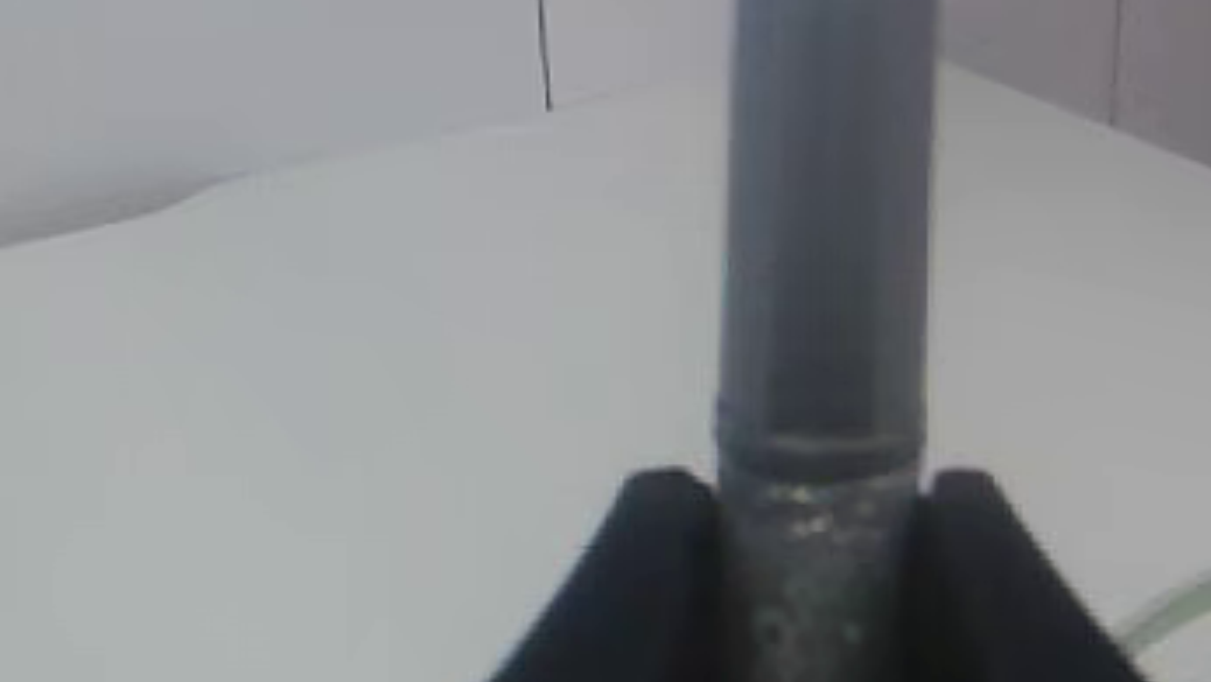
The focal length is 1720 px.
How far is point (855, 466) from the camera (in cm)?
10.6
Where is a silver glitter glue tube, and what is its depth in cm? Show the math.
Pixel: (820, 407)
Edge pixels: (719, 486), (915, 493)
Apparent span = sqrt((915 - 719)^2 + (493 - 486)^2) = 196 px
True span ≈ 1.2 cm
Depth = focal length * true span / apparent span = 1720 * 1.2 / 196 = 10.5 cm
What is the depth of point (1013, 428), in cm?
60.7
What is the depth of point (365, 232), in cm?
77.4
